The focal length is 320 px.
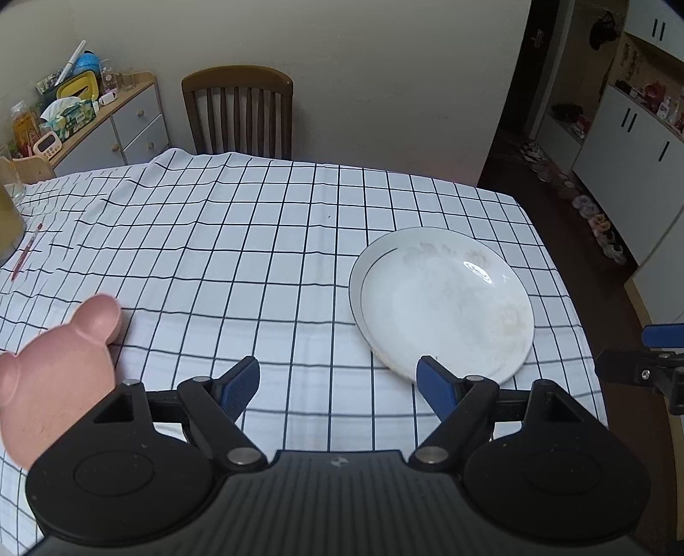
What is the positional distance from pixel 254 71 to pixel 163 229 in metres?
0.74

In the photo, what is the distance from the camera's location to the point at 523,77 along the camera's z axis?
2.00 metres

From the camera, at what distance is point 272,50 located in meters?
0.83

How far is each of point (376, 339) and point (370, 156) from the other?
103.2cm

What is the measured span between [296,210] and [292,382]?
240 mm

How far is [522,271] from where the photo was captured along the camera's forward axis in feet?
1.27

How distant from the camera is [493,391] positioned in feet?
0.29

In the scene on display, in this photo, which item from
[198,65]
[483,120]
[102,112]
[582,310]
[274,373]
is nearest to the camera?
[274,373]

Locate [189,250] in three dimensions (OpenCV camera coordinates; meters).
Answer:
(-0.189, -0.044, 0.374)

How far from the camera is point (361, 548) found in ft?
0.12

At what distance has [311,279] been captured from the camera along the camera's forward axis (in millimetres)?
357

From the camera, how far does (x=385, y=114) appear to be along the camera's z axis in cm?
102.9

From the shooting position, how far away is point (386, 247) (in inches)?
14.16

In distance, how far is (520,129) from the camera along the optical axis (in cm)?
241.9

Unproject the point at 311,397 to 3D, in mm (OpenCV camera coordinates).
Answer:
(-25, 102, 276)

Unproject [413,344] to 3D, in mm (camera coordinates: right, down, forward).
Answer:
(74, 60, 309)

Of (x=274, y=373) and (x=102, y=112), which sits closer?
(x=274, y=373)

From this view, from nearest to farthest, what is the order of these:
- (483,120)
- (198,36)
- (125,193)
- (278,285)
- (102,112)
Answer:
(278,285) < (125,193) < (102,112) < (198,36) < (483,120)

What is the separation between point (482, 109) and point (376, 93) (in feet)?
1.32

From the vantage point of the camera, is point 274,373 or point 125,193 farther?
point 125,193

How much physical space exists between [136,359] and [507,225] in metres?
0.53

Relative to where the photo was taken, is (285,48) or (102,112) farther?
(285,48)

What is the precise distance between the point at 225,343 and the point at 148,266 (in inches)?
6.33
